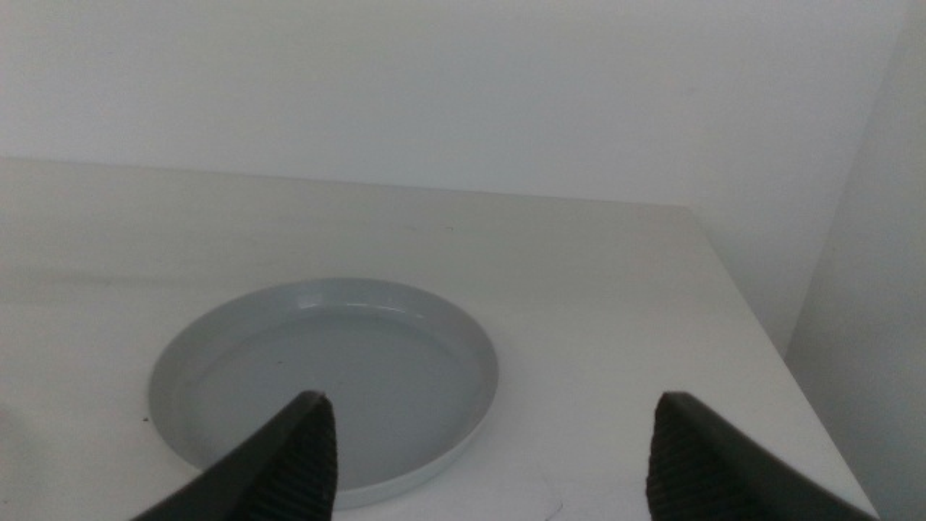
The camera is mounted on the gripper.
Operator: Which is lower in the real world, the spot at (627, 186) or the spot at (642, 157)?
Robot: It's the spot at (627, 186).
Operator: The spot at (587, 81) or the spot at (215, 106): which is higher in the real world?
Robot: It's the spot at (587, 81).
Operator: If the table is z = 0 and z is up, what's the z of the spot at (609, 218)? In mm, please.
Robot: It's 0mm up.
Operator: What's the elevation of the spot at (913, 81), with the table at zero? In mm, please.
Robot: Its height is 150mm.
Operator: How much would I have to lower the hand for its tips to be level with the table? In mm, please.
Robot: The tips are 176mm up.
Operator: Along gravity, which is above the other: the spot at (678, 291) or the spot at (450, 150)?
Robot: It's the spot at (450, 150).
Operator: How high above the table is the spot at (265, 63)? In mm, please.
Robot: It's 106mm up.
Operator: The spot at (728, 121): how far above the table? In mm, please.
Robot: Its height is 91mm.
